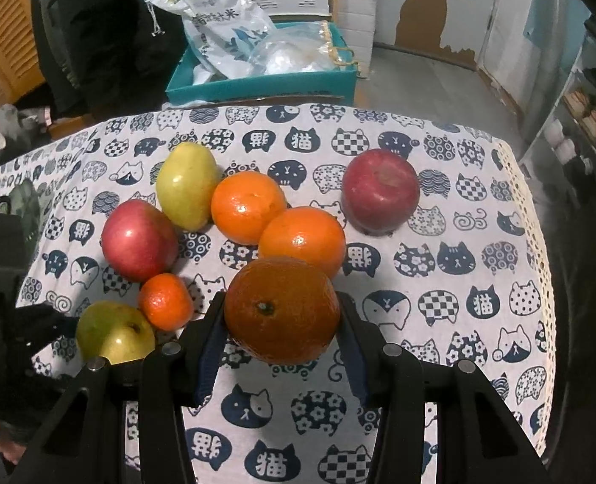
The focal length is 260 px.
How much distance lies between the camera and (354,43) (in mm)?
811

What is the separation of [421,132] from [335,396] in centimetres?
28.4

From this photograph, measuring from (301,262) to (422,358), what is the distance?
0.159 m

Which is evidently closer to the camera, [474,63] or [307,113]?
[307,113]

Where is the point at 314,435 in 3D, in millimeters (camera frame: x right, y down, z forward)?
(15, 143, 155)

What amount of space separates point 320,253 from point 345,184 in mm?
74

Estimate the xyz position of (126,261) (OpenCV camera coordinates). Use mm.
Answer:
(-134, 16, 173)

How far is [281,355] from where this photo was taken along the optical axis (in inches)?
3.45

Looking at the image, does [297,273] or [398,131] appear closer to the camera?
[297,273]

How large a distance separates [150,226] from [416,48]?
1.690 m

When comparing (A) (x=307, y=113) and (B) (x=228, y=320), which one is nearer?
(B) (x=228, y=320)

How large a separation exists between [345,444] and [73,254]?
12.98 inches

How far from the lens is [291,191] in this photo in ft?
0.864

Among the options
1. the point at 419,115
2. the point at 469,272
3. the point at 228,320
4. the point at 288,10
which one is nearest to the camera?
the point at 228,320

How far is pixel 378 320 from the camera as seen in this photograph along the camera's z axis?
20.5 cm

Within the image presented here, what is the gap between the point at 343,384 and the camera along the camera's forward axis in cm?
18.1

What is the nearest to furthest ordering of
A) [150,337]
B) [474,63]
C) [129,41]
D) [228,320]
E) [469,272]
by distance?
1. [228,320]
2. [150,337]
3. [469,272]
4. [129,41]
5. [474,63]

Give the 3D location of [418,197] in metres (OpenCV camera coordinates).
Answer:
(0.099, -0.036, 0.196)

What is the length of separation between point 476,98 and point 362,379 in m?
1.492

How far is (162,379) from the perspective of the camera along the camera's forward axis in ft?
0.194

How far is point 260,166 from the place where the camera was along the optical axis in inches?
10.81

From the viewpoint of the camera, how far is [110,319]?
143 millimetres

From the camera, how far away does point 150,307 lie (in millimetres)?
174
